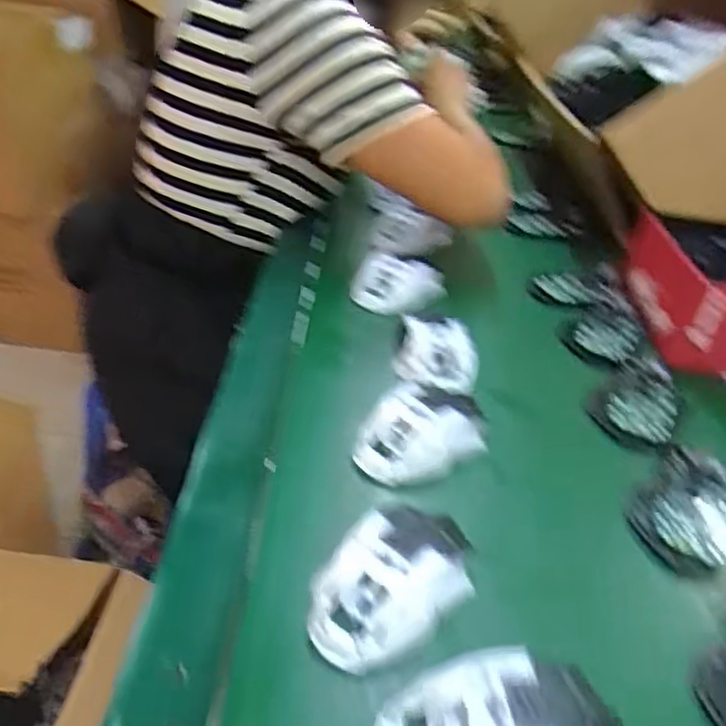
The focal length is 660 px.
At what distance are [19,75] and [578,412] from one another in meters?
1.44

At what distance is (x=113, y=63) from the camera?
164.2 centimetres

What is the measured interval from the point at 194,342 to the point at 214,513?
427 mm

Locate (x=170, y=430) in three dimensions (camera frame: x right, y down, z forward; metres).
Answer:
(-0.260, 0.090, 0.892)

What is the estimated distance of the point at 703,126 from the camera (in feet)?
2.51

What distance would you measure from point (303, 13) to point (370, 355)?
347 millimetres

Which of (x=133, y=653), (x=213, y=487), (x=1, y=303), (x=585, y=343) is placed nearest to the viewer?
(x=133, y=653)

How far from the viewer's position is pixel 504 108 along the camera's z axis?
1.20m

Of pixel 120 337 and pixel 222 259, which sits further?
pixel 120 337

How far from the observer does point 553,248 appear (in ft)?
2.76

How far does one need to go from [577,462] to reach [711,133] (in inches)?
19.78

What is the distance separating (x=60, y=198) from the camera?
4.901 feet

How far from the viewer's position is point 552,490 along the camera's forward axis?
1.585ft

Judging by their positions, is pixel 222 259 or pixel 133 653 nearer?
pixel 133 653

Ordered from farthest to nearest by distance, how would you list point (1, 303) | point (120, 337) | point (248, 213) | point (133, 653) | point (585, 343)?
point (1, 303)
point (120, 337)
point (248, 213)
point (585, 343)
point (133, 653)

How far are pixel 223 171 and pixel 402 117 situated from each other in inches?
8.43

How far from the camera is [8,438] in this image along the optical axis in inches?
72.55

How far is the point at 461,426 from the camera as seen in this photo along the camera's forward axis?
489 millimetres

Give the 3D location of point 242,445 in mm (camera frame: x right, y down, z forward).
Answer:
(-89, 61, 489)

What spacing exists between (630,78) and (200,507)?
878 mm

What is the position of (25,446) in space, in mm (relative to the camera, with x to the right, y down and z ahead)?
(-946, 233, 1859)

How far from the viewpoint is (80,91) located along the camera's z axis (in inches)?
55.03
